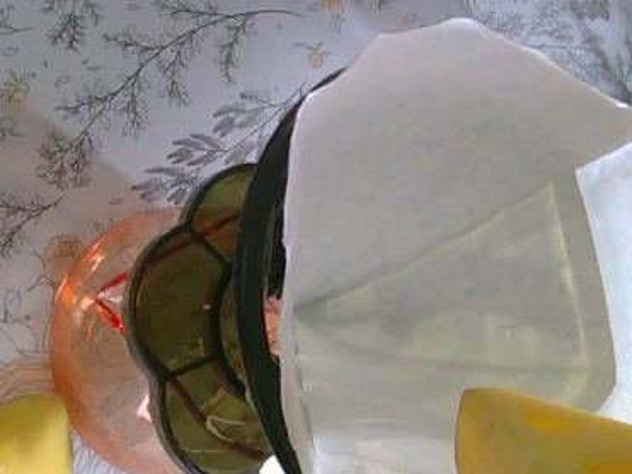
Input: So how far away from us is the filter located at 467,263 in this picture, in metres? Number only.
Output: 0.174
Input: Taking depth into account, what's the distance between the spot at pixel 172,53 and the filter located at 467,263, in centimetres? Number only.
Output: 18.2
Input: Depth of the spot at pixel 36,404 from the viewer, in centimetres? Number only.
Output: 8.4
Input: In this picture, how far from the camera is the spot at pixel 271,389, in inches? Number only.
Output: 4.3
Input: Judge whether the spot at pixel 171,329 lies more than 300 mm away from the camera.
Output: nope
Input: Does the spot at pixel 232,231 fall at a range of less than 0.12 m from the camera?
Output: nope
